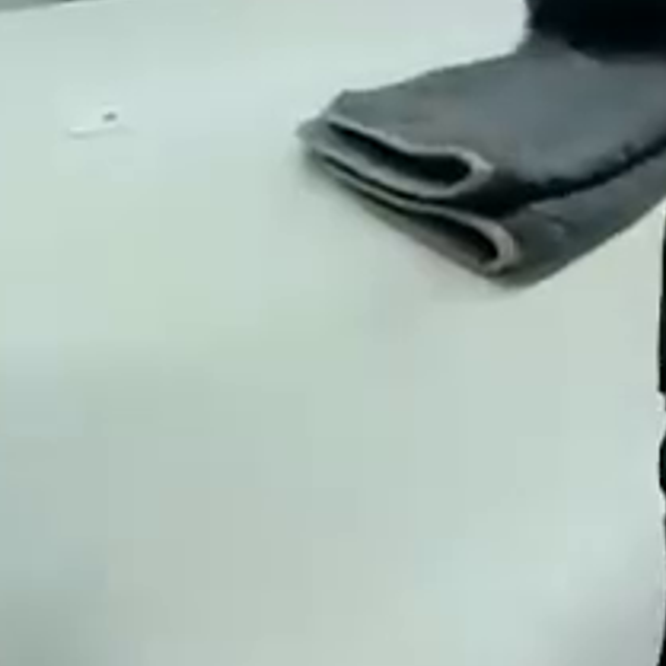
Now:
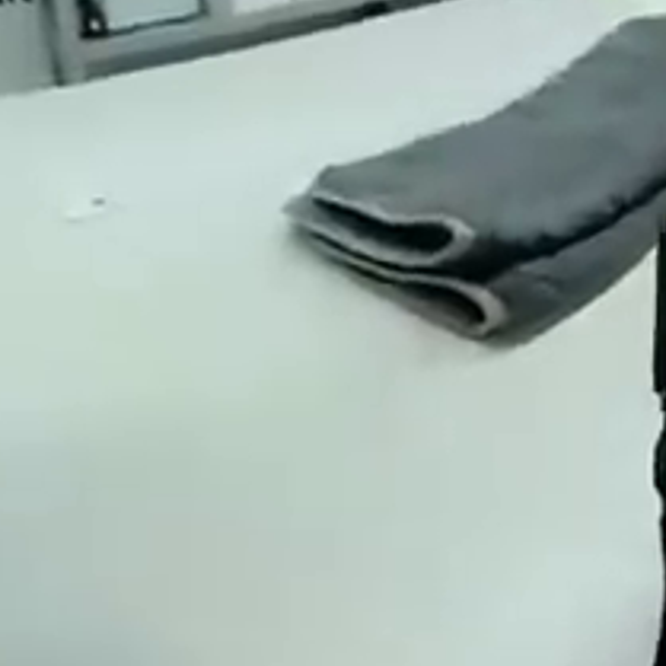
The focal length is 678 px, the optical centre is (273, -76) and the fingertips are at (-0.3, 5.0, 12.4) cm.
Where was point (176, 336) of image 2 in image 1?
[185, 256]
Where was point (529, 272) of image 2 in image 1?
[542, 211]
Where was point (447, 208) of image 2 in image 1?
[464, 142]
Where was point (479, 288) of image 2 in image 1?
[493, 224]
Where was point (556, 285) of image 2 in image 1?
[567, 227]
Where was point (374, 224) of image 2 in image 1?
[390, 152]
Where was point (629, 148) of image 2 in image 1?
[640, 99]
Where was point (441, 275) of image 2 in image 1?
[455, 208]
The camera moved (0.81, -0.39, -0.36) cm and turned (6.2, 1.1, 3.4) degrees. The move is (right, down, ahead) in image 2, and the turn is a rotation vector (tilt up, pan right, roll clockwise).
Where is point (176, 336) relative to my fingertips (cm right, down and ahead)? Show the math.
Match in image 1: (185, 256)
Lens distortion: too large to triangulate
Depth ≈ 23.6 cm
Right of the camera ≈ -3.9 cm
Down from the camera ≈ 16.7 cm
Offset = (right, down, depth) − fingertips = (-3.9, 16.7, 23.6) − (-0.3, 5.0, 12.4) = (-3.6, 11.7, 11.2) cm
Would the fingertips close on that exact spot? no
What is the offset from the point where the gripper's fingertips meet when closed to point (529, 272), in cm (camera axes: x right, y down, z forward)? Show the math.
Match in image 1: (542, 211)
Lens distortion: large, but it mostly cancels out here
Without the rotation = (542, 211) rotated by (-6.2, -1.1, -3.4) degrees = (560, 282)
Parallax in x = 560 − 529 = 31 px
Pixels from centre = 560 − 273 = 287 px
Depth = (focal length × move right − pixels from centre × move ahead) ÷ parallax = (678 × 0.81 − 287 × (-0.36)) ÷ 31 = (549.18 − (-103.32)) ÷ 31 = 652.5 ÷ 31 = 21.0 cm
Right of the camera ≈ 9.3 cm
Down from the camera ≈ 12.6 cm
Offset = (right, down, depth) − fingertips = (9.3, 12.6, 21.0) − (-0.3, 5.0, 12.4) = (9.6, 7.6, 8.6) cm
Would the fingertips close on that exact spot? no
